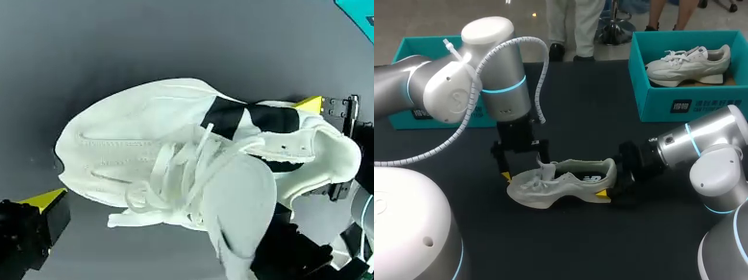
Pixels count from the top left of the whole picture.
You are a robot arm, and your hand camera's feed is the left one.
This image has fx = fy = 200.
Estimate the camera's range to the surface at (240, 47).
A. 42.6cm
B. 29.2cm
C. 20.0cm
C
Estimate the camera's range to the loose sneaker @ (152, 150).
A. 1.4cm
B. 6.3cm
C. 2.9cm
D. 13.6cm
D
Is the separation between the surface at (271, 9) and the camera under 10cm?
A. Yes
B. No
B
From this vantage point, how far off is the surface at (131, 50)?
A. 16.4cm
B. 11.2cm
A
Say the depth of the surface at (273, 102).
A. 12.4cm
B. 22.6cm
B
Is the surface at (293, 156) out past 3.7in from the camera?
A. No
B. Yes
B
